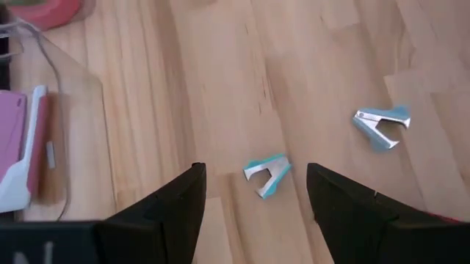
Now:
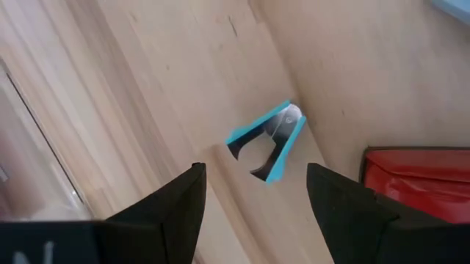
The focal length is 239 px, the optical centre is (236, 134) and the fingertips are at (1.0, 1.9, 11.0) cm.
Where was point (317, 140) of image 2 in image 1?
[294, 182]
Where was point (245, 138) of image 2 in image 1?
[255, 169]
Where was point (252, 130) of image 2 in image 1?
[260, 163]
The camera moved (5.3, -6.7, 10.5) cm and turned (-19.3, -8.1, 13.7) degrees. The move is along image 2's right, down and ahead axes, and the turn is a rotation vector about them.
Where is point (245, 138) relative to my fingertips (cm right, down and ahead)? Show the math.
Match in image 1: (255, 169)
Lens distortion: small
Corrected for the turn = (255, 169) rotated by (19.3, 8.1, -13.7) degrees = (288, 78)
Disparity in y = 78 − 138 = -60 px
Pixels from centre = 78 − 134 = -56 px
Depth = (focal length × move down − pixels from centre × move ahead) / disparity = (239 × (-6.7) − (-56) × 10.5) / (-60) = (-1601.3 − (-588)) / (-60) = -1013.3 / (-60) = 16.9 cm
Right of the camera = (x − centre x) × depth / focal length = (245 − 236) × 16.9 / 239 = 0.6 cm
Down from the camera = (y − centre y) × depth / focal length = (138 − 134) × 16.9 / 239 = 0.3 cm
From the fingertips = (right, down, depth) − fingertips = (0.6, 0.3, 16.9) − (1.0, 1.9, 11.0) = (-0.4, -1.6, 5.9) cm
Is that point where the fingertips would close? no
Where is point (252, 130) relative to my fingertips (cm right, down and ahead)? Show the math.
Match in image 1: (260, 163)
Lens distortion: small
Corrected for the turn = (260, 163) rotated by (19.3, 8.1, -13.7) degrees = (292, 71)
Disparity in y = 71 − 130 = -59 px
Pixels from centre = 71 − 134 = -63 px
Depth = (focal length × move down − pixels from centre × move ahead) / disparity = (239 × (-6.7) − (-63) × 10.5) / (-59) = (-1601.3 − (-661.5)) / (-59) = -939.8 / (-59) = 15.9 cm
Right of the camera = (x − centre x) × depth / focal length = (252 − 236) × 15.9 / 239 = 1.1 cm
Down from the camera = (y − centre y) × depth / focal length = (130 − 134) × 15.9 / 239 = -0.3 cm
From the fingertips = (right, down, depth) − fingertips = (1.1, -0.3, 15.9) − (1.0, 1.9, 11.0) = (0.1, -2.2, 4.9) cm
Is that point where the fingertips would close? no
